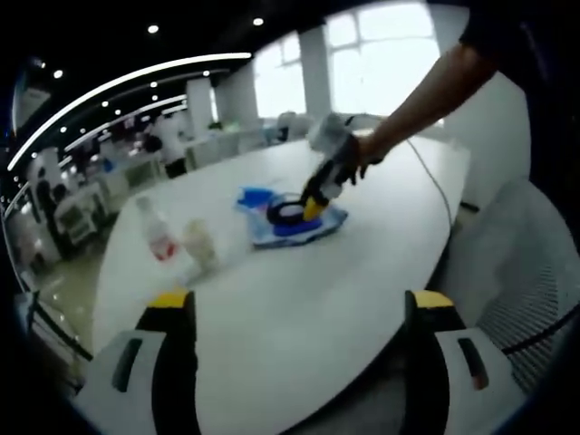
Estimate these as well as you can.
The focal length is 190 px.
Prompt: Is the point at <263, 327> nearer to the camera than the point at <361, 114>, or the other way round? Format: JSON
Response: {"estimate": "point at <263, 327>"}

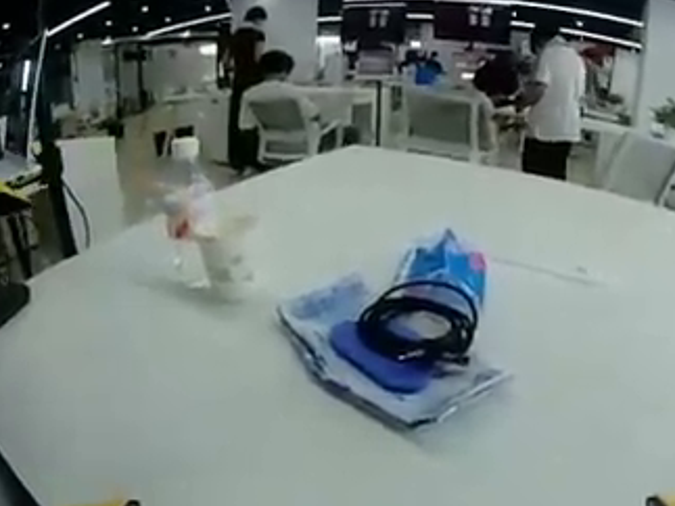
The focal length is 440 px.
Prompt: Is the point at <299, 28> nearer to the camera than the point at <373, 76>, or the other way round? Format: JSON
Response: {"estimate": "point at <373, 76>"}

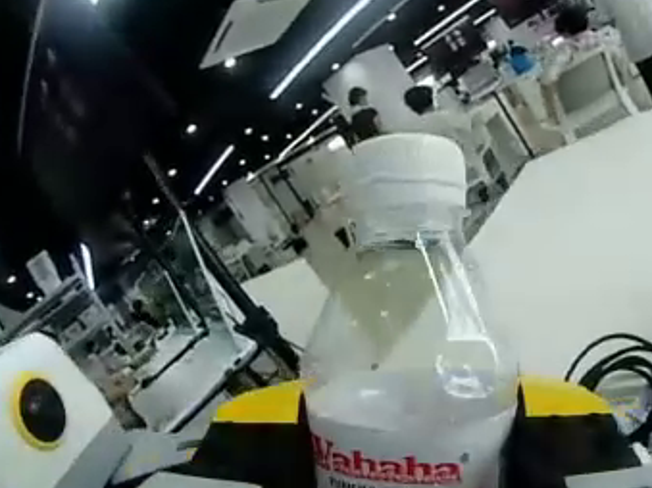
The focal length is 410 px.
Prompt: Is the point at <331, 27> nearer to the camera than the point at <474, 85>, or the other way round? Format: JSON
Response: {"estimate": "point at <474, 85>"}

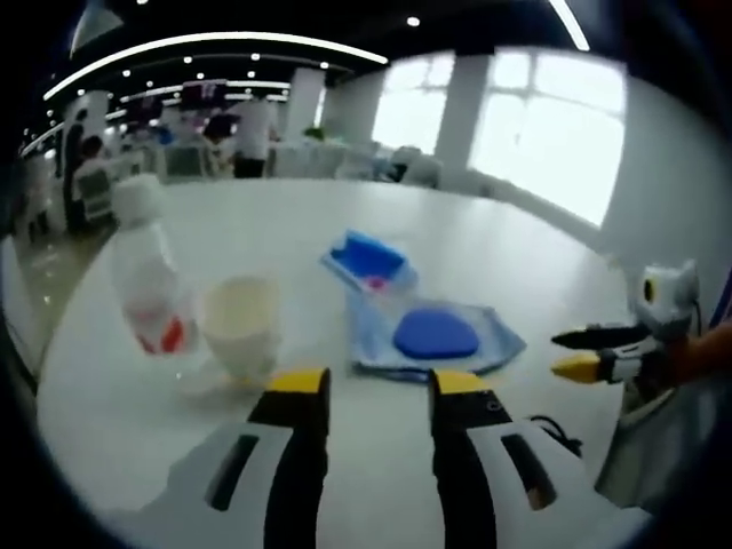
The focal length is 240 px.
Prompt: Is the point at <335, 332> nearer to the camera than the point at <302, 117>, or the other way round? Format: JSON
Response: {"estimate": "point at <335, 332>"}

